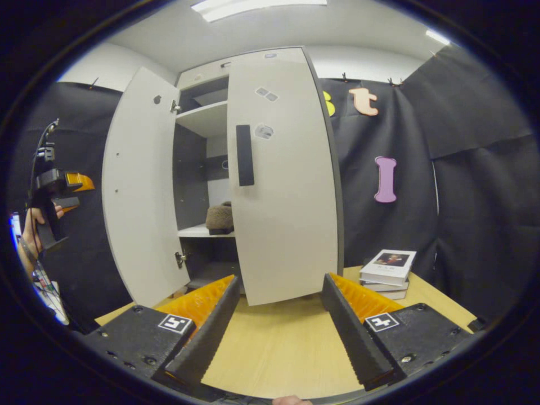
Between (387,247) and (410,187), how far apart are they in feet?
1.291

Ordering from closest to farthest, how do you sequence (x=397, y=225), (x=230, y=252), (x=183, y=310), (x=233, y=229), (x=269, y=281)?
1. (x=183, y=310)
2. (x=269, y=281)
3. (x=233, y=229)
4. (x=230, y=252)
5. (x=397, y=225)

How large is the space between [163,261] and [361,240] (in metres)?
0.886

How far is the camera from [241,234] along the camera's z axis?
32.4 centimetres

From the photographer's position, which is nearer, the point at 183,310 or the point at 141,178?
the point at 183,310

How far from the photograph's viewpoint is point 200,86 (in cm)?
48.3

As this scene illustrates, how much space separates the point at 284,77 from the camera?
0.343m

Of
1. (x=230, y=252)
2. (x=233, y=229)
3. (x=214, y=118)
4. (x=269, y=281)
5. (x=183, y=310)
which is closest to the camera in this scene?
(x=183, y=310)

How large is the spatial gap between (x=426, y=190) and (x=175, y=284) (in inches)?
46.92

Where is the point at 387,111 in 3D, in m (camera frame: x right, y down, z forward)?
(0.677, -0.617, 0.755)

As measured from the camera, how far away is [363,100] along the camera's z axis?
800 mm

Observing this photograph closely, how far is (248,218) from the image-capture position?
0.326m

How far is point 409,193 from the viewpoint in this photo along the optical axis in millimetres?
747

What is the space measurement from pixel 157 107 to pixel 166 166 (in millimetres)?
207

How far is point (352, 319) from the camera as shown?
0.071 metres

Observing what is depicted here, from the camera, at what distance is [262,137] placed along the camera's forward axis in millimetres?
332

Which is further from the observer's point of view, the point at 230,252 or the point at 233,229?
the point at 230,252

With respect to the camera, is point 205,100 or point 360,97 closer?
point 205,100

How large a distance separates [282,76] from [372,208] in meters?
0.790

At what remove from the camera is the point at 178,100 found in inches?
18.32

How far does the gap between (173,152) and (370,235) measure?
974mm

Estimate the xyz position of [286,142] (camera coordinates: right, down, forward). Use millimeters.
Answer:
(32, -137, 340)

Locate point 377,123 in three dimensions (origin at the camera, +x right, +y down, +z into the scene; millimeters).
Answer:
(597, -510, 787)
